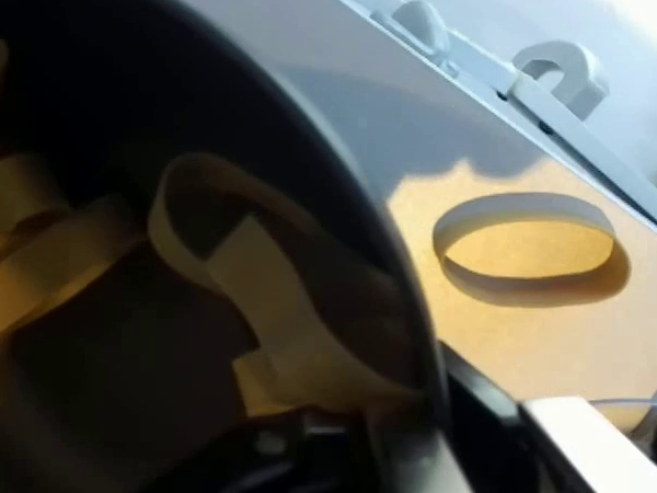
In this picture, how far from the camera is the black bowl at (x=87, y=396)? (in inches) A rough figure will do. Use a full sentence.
The z-distance from the camera to the black bowl at (x=87, y=396) is 8 inches.
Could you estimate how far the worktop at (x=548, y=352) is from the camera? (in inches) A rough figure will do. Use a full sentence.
The camera sees the worktop at (x=548, y=352) at a depth of 10 inches.
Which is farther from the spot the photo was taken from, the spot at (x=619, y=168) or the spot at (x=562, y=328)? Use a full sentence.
Of the spot at (x=619, y=168) and the spot at (x=562, y=328), the one sitting further away is the spot at (x=619, y=168).
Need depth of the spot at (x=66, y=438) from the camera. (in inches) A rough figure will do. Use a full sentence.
Relative to the camera, the spot at (x=66, y=438) sits at a depth of 8 inches.
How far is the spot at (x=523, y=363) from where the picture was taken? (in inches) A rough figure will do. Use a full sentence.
The spot at (x=523, y=363) lies at roughly 10 inches from the camera.
